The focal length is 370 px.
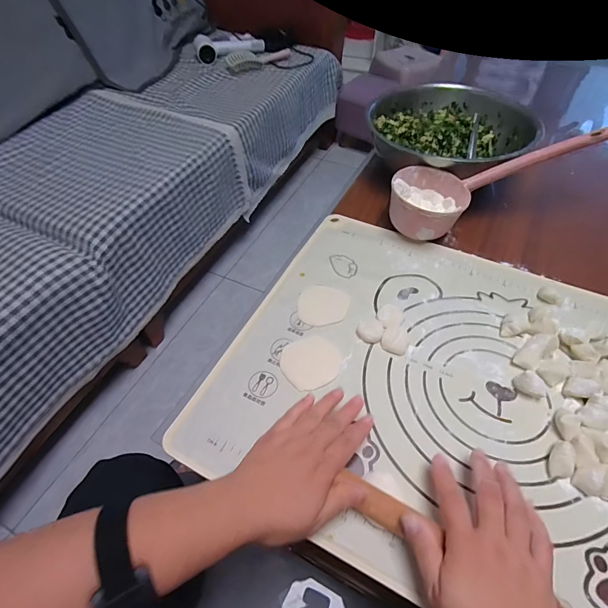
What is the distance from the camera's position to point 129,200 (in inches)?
31.86

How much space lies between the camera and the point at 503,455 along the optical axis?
0.384 metres

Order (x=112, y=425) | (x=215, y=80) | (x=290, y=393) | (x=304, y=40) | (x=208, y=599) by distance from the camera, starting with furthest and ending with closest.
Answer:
(x=304, y=40), (x=215, y=80), (x=112, y=425), (x=208, y=599), (x=290, y=393)

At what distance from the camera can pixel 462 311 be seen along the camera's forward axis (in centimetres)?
50.8

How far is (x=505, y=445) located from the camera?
0.392m

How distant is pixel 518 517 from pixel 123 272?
807 millimetres

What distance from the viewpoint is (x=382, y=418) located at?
1.355ft

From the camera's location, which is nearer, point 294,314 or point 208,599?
point 294,314

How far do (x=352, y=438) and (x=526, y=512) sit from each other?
6.14 inches

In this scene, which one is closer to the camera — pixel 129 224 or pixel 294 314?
pixel 294 314

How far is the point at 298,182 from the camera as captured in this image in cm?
157.8

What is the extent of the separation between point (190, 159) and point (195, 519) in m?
0.854

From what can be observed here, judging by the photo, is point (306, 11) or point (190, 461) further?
point (306, 11)

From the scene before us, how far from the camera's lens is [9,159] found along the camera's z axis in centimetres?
88.9

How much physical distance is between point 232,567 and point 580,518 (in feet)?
2.003

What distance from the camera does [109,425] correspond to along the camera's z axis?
36.40 inches

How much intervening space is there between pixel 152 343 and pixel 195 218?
37.8 centimetres

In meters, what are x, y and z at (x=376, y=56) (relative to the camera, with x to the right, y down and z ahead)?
(0.385, -1.319, 1.957)

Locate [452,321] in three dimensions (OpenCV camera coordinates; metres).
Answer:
(0.202, 0.024, 0.497)

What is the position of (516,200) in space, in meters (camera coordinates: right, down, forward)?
(0.389, -0.190, 0.670)

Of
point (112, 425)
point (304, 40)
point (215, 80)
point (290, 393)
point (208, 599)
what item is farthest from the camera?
point (304, 40)

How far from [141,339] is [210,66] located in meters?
0.946

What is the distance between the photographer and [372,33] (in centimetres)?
213.2
